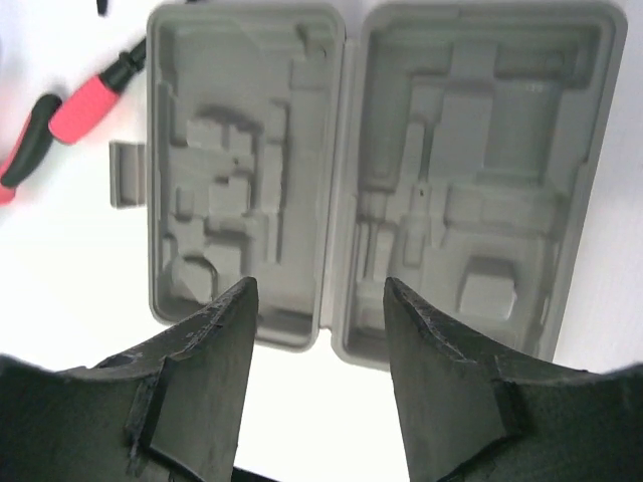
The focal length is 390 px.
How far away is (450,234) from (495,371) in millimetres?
167

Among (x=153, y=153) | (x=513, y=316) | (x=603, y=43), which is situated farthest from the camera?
(x=153, y=153)

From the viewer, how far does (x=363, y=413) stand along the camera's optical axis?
0.888 ft

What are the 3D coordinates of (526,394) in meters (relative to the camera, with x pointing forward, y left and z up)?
(0.047, -0.025, -0.019)

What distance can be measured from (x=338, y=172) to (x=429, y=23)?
0.294ft

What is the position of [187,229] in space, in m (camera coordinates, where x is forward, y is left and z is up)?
(0.266, 0.093, 0.008)

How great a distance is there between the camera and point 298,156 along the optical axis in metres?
0.239

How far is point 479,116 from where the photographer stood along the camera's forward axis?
0.670 ft

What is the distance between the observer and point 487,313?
0.713 ft

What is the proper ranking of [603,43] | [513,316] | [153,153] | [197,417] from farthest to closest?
[153,153], [513,316], [603,43], [197,417]

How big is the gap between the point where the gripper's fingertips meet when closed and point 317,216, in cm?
8.7

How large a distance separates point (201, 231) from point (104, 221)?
90 mm

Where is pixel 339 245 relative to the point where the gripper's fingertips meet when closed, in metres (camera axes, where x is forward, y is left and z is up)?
(0.080, -0.010, 0.014)

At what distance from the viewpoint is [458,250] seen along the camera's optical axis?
0.742 feet

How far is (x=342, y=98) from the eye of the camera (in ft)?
0.708

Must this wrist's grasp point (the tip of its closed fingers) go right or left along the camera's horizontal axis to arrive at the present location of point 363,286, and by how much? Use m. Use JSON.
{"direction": "right", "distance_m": 0.025}

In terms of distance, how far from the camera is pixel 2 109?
299mm

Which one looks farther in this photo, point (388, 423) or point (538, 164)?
point (388, 423)

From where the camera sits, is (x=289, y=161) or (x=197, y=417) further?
(x=289, y=161)

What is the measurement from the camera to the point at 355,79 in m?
0.209

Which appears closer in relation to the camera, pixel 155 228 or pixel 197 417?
pixel 197 417

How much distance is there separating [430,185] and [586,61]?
0.304 feet

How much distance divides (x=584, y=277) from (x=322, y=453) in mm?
211

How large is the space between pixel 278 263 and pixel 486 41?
0.569 feet

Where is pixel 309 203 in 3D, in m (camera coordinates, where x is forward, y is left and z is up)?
(0.243, 0.009, 0.023)

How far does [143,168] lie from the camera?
0.819 feet

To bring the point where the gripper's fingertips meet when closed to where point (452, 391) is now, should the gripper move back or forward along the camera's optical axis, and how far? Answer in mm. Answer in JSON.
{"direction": "back", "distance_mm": 76}
